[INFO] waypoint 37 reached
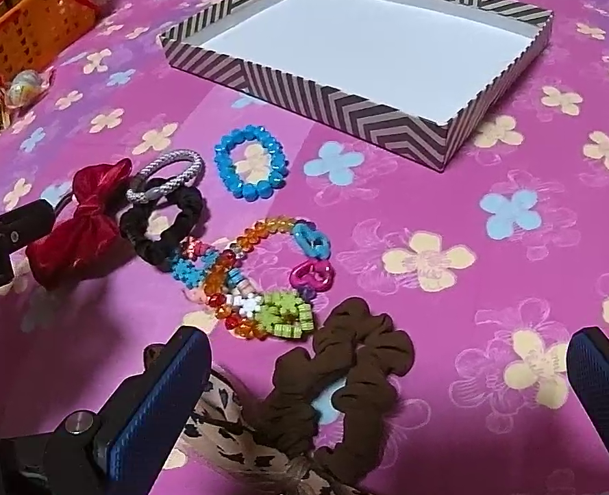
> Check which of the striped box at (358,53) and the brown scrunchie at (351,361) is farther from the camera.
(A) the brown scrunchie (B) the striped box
B
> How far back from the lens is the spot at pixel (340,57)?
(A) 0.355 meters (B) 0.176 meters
A
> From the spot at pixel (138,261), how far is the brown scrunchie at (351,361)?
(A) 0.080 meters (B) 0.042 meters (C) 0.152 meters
C
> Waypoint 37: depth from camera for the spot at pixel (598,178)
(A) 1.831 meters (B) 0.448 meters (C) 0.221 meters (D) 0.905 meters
C
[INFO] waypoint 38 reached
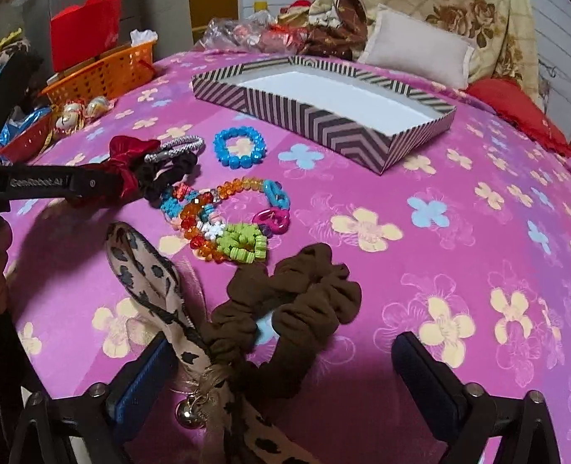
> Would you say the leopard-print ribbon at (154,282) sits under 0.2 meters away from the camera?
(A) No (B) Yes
B
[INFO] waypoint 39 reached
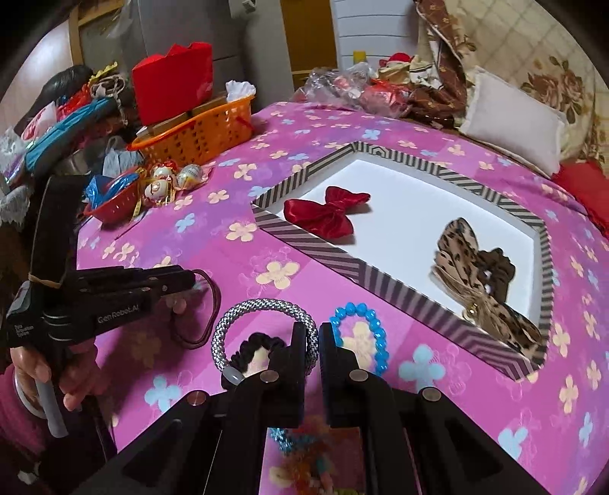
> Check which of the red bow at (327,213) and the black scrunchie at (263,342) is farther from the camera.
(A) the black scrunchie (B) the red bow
B
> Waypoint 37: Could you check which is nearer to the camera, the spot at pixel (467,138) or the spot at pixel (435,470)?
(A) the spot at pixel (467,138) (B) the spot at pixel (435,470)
B
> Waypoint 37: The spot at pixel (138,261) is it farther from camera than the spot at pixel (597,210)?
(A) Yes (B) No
A
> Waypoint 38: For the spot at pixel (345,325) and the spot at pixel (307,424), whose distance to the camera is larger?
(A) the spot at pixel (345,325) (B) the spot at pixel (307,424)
A
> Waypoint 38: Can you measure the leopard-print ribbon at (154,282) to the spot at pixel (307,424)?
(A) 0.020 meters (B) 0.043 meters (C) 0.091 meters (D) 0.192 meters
C
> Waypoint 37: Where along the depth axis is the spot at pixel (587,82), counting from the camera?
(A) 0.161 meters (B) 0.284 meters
B
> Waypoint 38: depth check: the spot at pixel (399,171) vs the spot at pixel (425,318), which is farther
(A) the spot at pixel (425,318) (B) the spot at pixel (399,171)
B
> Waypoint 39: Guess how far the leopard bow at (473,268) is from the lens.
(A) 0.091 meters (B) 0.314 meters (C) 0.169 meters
C
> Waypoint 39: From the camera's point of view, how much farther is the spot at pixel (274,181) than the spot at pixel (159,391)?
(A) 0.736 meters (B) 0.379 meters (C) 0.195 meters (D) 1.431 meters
C
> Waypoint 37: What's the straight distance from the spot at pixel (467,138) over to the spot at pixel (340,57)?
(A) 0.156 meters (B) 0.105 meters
A
